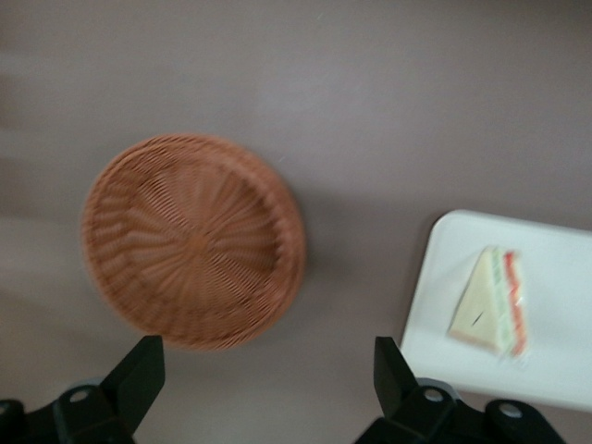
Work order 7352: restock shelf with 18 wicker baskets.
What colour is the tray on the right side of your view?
The tray is white.
How far is the spot at pixel (55, 250) from where the picture was taken? (Unit: cm) A rough figure will do. Format: JSON
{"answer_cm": 53}
Give the depth of the basket at (192, 243) relative to the camera. (Unit: cm) A rough figure will do. Format: JSON
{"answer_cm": 51}
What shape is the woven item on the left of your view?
It is round.
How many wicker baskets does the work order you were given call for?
The work order calls for 18 wicker baskets.
The spot at pixel (114, 239) closer than 70 cm to the lens? Format: JSON
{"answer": true}
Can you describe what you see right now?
I see a round woven basket and a white tray with a wedge of sandwich on it, resting on a plain greyish surface, with my two black gripper fingers at the bottom edge.
